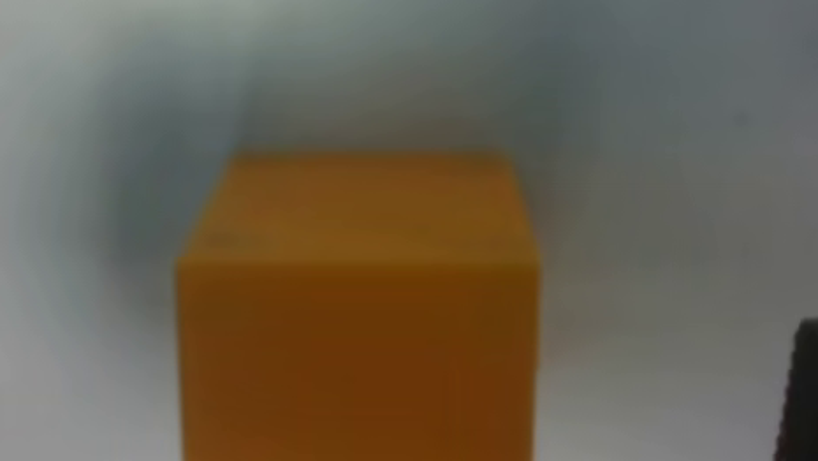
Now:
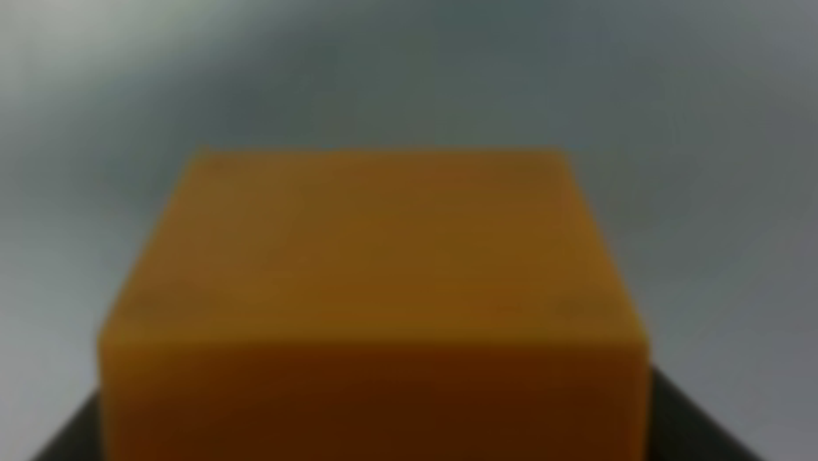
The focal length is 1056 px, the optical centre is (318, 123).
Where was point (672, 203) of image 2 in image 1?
out of view
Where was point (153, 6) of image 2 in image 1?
out of view
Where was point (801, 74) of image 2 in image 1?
out of view
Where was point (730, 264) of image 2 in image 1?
out of view
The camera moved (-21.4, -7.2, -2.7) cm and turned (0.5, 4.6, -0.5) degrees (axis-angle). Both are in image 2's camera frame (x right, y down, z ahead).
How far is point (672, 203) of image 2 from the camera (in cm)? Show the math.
Match in image 1: out of view, so can't triangulate
Estimated depth ≈ 16.3 cm
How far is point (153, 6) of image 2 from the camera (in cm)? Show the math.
Match in image 1: out of view, so can't triangulate
Estimated depth ≈ 15.8 cm
